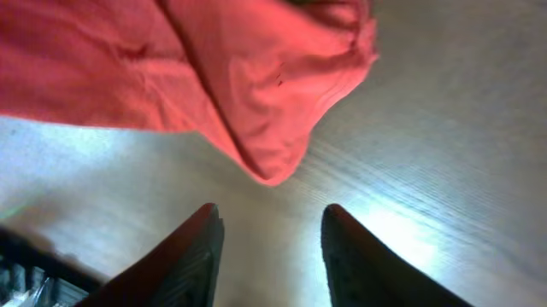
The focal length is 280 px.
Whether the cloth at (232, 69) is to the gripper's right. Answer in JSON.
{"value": false}
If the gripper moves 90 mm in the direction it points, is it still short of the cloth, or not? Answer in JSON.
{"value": true}
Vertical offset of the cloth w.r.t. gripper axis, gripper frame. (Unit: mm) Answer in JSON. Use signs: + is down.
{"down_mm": -37}
